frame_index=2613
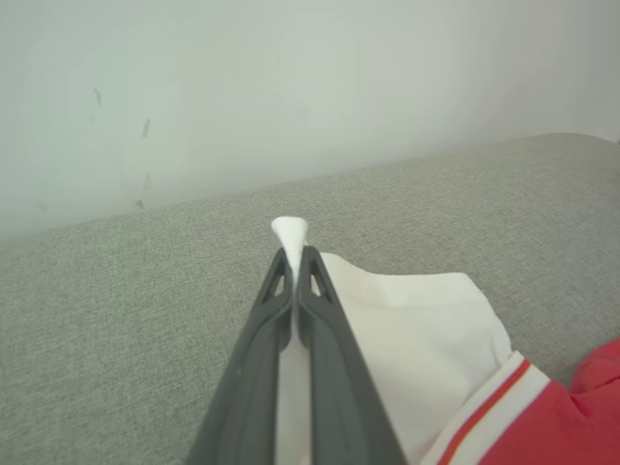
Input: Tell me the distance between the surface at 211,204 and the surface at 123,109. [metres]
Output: about 0.138m
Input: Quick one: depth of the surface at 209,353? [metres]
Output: about 0.136m
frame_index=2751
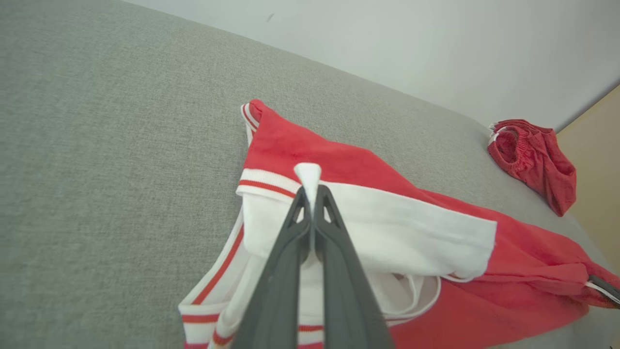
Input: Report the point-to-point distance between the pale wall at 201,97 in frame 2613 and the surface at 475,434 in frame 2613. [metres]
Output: about 0.319m
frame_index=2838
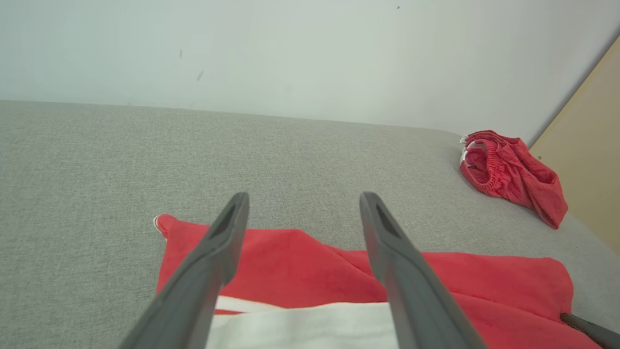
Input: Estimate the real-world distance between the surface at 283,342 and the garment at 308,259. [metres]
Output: about 0.077m
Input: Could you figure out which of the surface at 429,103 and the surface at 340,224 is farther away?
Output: the surface at 429,103
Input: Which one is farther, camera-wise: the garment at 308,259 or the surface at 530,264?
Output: the surface at 530,264
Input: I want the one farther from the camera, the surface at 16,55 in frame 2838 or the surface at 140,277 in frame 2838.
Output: the surface at 16,55 in frame 2838
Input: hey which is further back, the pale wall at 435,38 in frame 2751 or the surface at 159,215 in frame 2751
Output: the pale wall at 435,38 in frame 2751
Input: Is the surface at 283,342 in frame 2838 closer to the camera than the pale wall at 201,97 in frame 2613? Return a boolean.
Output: true
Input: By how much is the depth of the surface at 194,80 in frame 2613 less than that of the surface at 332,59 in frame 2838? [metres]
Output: 0.298m
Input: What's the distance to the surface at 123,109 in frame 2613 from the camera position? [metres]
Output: about 0.261m
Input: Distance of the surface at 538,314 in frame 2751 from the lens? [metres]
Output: about 0.203m
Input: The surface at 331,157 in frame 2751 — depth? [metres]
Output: about 0.176m
